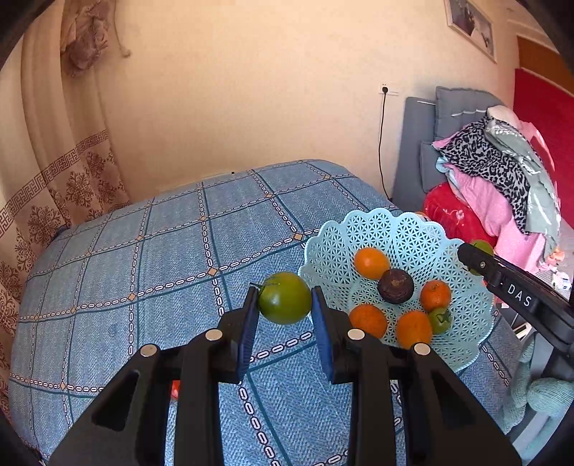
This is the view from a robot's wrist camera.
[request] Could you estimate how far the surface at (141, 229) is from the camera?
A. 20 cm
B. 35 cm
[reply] B
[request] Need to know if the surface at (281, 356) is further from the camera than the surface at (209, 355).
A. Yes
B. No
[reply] A
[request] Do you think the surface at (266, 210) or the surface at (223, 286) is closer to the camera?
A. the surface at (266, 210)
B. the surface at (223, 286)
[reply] B
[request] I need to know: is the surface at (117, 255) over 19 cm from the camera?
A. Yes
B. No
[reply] A
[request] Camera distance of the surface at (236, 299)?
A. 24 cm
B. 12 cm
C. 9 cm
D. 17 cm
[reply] A
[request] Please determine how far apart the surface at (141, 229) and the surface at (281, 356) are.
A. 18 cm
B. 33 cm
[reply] B
